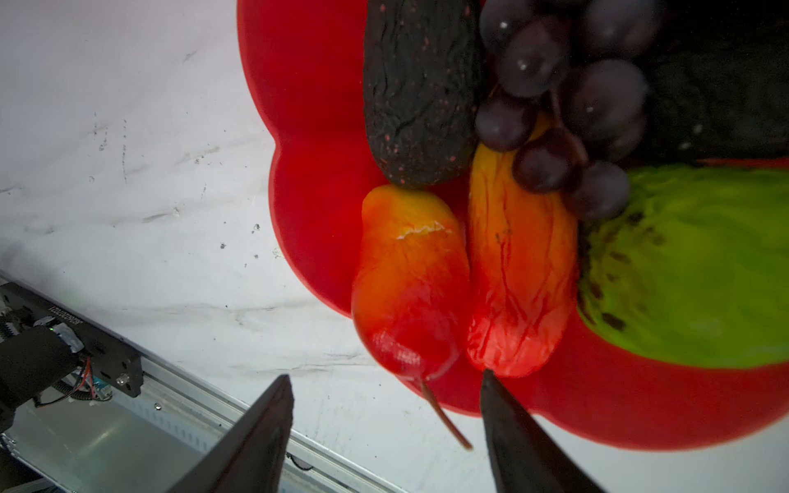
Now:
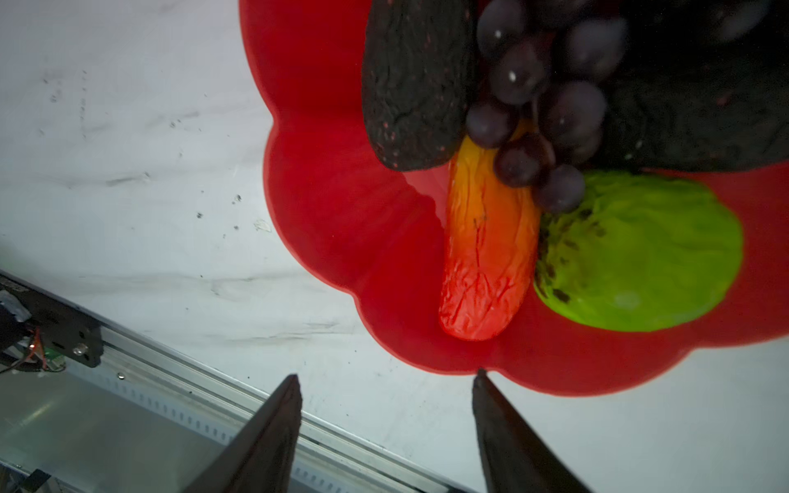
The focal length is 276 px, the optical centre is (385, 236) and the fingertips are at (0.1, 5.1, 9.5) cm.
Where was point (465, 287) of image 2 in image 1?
[493, 314]
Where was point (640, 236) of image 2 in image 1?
[713, 241]
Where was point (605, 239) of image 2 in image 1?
[665, 248]
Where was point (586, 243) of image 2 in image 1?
[639, 254]
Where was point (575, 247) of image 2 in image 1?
[626, 260]
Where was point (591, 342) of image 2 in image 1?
[660, 380]
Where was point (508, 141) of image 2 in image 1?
[527, 141]
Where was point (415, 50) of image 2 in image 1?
[413, 54]
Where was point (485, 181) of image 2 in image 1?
[506, 190]
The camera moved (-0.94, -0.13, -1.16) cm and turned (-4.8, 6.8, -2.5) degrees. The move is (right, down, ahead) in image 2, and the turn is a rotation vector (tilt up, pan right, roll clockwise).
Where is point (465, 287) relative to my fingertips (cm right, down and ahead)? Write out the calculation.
In image 1: (493, 314)
Lens distortion: small
Without the rotation = (493, 314) rotated by (4.8, -6.8, 2.5) degrees = (452, 291)
Parallax in x = 452 - 465 = -13 px
Pixels from centre = 452 - 385 = 67 px
Depth = (focal length * move right - pixels from centre * move ahead) / parallax = (276 * (-0.94) - 67 * (-1.16)) / (-13) = (-259.44 - (-77.72)) / (-13) = -181.72 / (-13) = 14.0 cm
Right of the camera: about 4.0 cm
Down from the camera: about 2.4 cm
From the fingertips = (right, down, depth) - fingertips = (4.0, 2.4, 14.0) - (0.1, 5.1, 9.5) = (3.9, -2.7, 4.5) cm
Between the fingers? no
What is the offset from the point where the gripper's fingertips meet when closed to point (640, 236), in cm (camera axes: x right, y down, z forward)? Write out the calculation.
In image 1: (713, 241)
Lens distortion: small
Without the rotation = (713, 241) rotated by (4.8, -6.8, 2.5) degrees = (643, 231)
Parallax in y = 231 - 236 = -5 px, too small to triangulate
Estimated depth: about 9.7 cm
Right of the camera = (x - centre x) * depth / focal length = (640 - 385) * 9.7 / 276 = 9.0 cm
Down from the camera = (y - centre y) * depth / focal length = (236 - 236) * 9.7 / 276 = 0.0 cm
From the fingertips = (right, down, depth) - fingertips = (9.0, 0.0, 9.7) - (0.1, 5.1, 9.5) = (8.9, -5.1, 0.2) cm
Between the fingers? no
